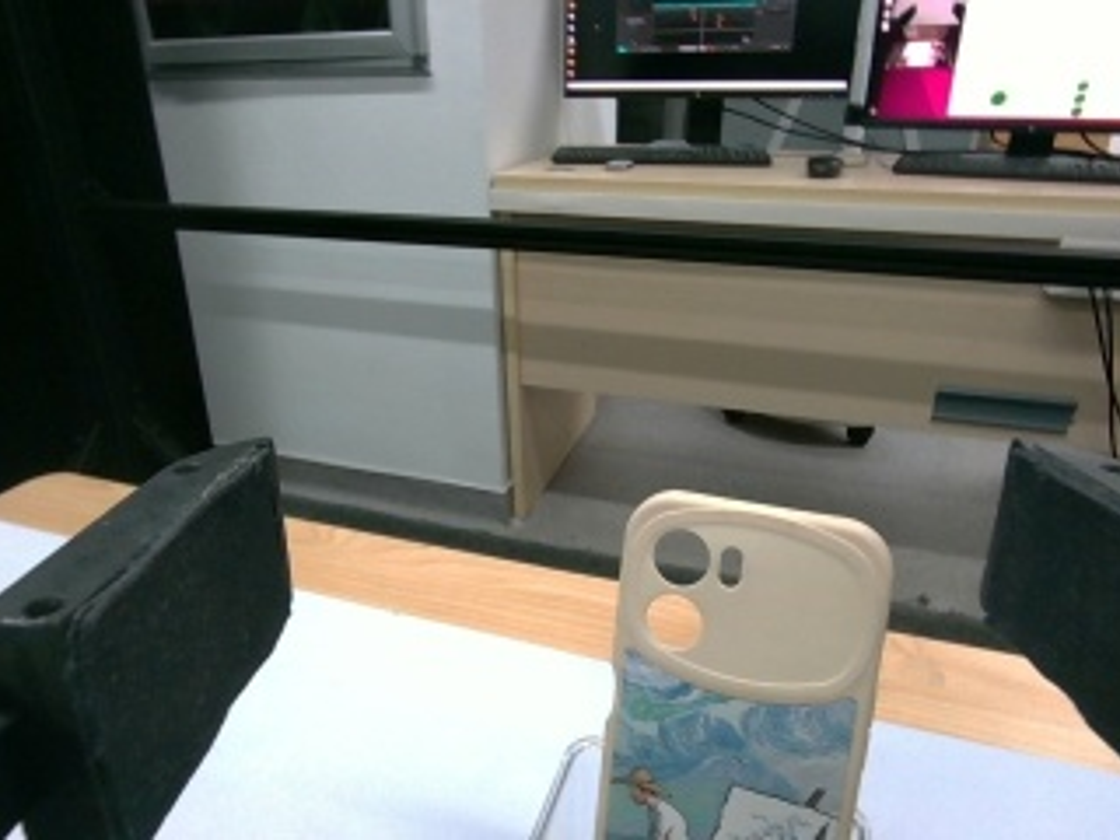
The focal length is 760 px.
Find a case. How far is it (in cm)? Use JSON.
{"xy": [740, 691], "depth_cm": 23.6}
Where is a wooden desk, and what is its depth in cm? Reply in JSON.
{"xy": [946, 330], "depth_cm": 127.4}
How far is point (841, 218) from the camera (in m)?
1.227
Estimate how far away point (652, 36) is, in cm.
161.1
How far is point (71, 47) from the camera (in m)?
1.293
